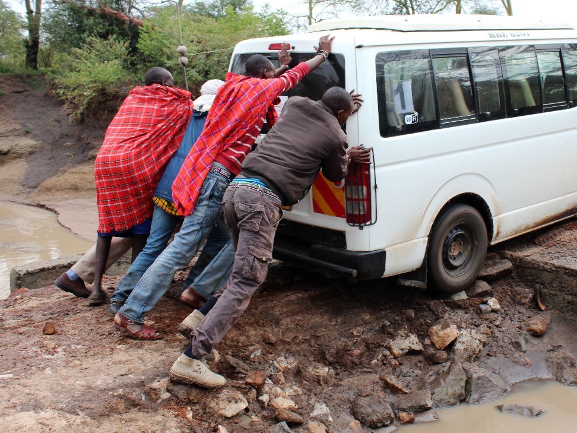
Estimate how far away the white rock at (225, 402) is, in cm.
343.0
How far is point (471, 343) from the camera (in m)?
4.383
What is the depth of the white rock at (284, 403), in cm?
356.8
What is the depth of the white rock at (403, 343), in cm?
430.5
